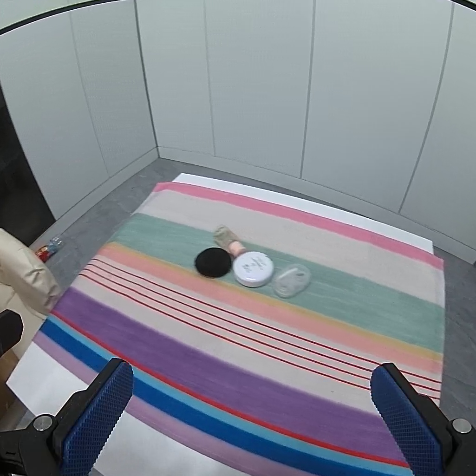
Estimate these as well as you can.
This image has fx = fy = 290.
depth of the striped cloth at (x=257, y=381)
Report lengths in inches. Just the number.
12.6
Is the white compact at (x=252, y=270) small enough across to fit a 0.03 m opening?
Nope.
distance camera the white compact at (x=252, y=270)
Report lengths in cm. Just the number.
40.0
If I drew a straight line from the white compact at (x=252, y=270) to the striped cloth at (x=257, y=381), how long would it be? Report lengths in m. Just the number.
0.155
